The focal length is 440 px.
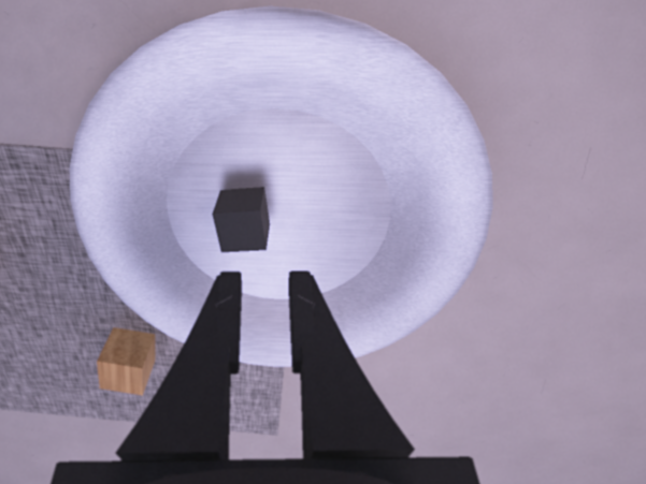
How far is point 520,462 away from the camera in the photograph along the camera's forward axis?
0.435m

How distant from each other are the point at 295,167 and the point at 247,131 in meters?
0.033

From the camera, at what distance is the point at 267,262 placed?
0.284m

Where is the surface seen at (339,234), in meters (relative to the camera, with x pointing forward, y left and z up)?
(0.272, -0.009, 0.005)

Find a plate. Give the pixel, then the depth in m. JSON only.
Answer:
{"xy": [323, 162], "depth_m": 0.243}

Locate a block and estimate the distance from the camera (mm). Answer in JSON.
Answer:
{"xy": [242, 220], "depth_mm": 233}

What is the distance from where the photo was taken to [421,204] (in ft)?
0.835

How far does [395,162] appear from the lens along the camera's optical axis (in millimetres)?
242

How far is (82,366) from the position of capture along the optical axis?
35.0 centimetres

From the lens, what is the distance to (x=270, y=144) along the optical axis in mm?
236

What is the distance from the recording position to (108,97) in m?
0.201

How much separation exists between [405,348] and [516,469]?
0.206 metres

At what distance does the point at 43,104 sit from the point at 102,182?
53mm

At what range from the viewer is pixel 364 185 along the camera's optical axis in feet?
0.828

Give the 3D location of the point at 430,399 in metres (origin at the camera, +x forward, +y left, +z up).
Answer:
(0.380, -0.087, -0.130)
